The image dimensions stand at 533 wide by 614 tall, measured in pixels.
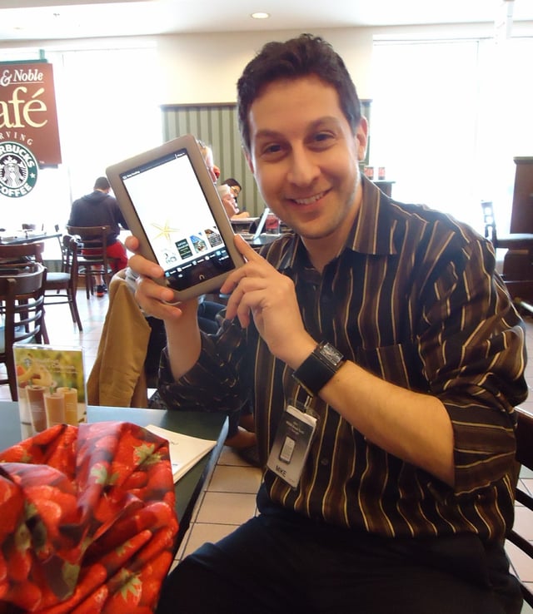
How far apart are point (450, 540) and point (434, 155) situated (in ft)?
21.9

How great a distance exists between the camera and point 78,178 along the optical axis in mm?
7215

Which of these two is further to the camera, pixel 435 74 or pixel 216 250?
pixel 435 74

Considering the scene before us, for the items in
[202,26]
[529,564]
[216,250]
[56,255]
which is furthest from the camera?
[56,255]

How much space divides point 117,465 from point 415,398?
0.45 metres

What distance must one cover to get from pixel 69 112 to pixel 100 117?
1.74 feet

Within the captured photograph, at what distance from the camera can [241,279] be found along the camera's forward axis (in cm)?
85

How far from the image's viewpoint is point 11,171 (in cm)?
700

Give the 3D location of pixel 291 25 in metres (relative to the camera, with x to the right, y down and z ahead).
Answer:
(0.33, -3.76, 6.32)

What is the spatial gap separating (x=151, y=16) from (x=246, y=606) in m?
6.73

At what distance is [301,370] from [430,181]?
21.7 ft

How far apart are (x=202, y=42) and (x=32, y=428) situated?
22.9 feet

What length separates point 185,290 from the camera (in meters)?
0.92

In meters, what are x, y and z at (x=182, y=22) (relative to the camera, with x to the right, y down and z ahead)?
(-1.09, -3.70, 6.16)

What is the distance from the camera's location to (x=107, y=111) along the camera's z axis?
274 inches

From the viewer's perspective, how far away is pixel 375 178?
227 inches

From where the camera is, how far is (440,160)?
663cm

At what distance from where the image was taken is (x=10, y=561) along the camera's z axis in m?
0.45

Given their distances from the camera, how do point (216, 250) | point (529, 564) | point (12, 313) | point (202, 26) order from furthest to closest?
point (202, 26), point (12, 313), point (529, 564), point (216, 250)

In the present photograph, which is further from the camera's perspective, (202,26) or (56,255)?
(56,255)

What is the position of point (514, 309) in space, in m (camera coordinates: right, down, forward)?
(0.43, 0.01, 0.83)

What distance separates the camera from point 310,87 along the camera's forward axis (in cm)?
88

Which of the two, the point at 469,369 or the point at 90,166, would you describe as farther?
the point at 90,166
